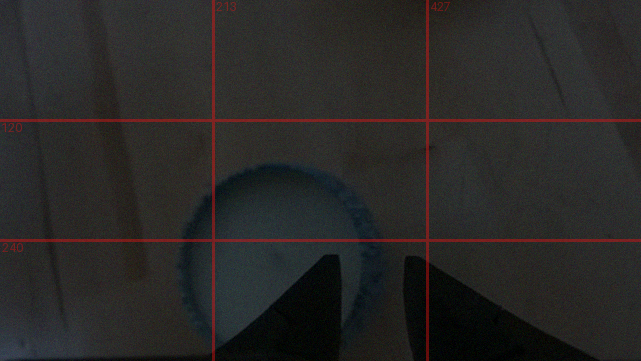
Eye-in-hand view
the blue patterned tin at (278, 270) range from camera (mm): 119
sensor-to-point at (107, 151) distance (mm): 186
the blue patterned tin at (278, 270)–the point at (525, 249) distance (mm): 80
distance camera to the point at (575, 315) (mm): 126
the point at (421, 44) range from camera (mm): 156
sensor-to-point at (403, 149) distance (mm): 150
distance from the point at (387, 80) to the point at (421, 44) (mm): 18
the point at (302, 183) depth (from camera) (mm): 122
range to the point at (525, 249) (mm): 133
